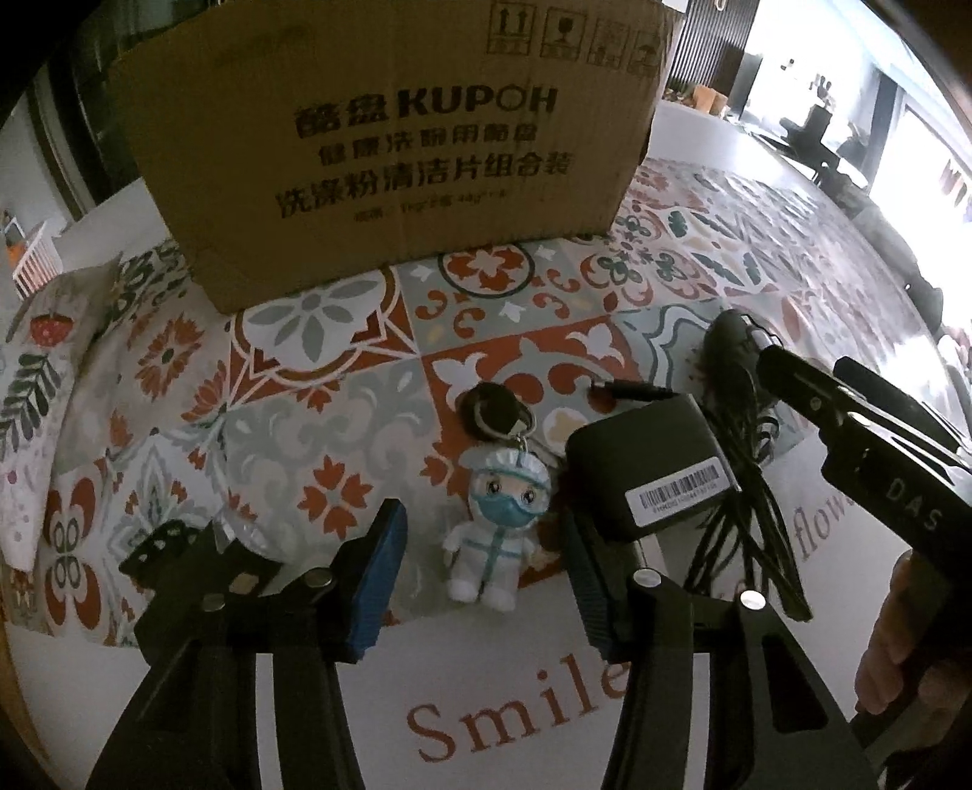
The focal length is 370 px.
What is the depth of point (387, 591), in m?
0.09
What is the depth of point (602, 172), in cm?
15.5
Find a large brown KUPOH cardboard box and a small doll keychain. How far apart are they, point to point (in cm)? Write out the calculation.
Large brown KUPOH cardboard box: pixel (305, 143), depth ~ 10.0 cm
Small doll keychain: pixel (487, 550), depth ~ 10.5 cm
Offset across the image ~ 15.5 cm
Depth offset = 10.5 - 10.0 = 0.5 cm
Straight-line distance = sqrt(offset across the image**2 + depth offset**2) = sqrt(15.5**2 + 0.5**2) = 15.5 cm
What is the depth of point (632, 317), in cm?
17.2
